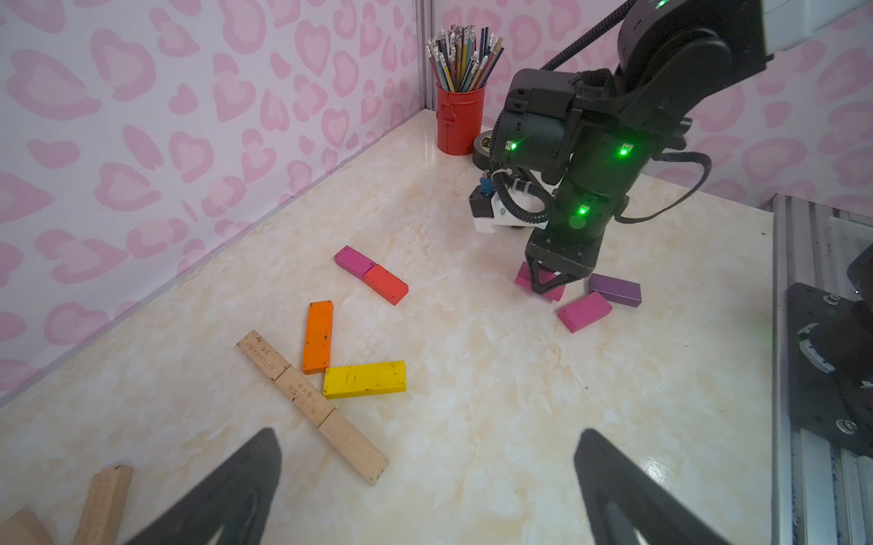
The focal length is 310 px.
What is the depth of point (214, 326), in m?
0.407
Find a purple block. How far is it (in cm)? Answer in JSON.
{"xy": [616, 290], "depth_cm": 39.7}
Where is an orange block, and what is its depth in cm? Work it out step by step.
Location: (319, 326)
Edges: (315, 373), (319, 302)
Span in the image = √((319 - 315)² + (373 - 302)²) = 71 px
Actual span ≈ 8.7 cm
Depth = focal length · actual span / span in the image = 310 · 8.7 / 71 = 38.0 cm
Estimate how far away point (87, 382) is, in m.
0.367
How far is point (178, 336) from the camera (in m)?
0.400
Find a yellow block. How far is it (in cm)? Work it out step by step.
Location: (353, 381)
Edges: (324, 383), (405, 376)
Span in the image = √((405 - 324)² + (383 - 376)²) = 81 px
Actual span ≈ 9.0 cm
Depth = focal length · actual span / span in the image = 310 · 9.0 / 81 = 34.4 cm
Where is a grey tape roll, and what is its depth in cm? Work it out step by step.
Location: (480, 144)
Edges: (480, 169), (482, 132)
Span in the image = √((482 - 480)² + (169 - 132)²) = 37 px
Actual span ≈ 7.2 cm
Depth = focal length · actual span / span in the image = 310 · 7.2 / 37 = 60.3 cm
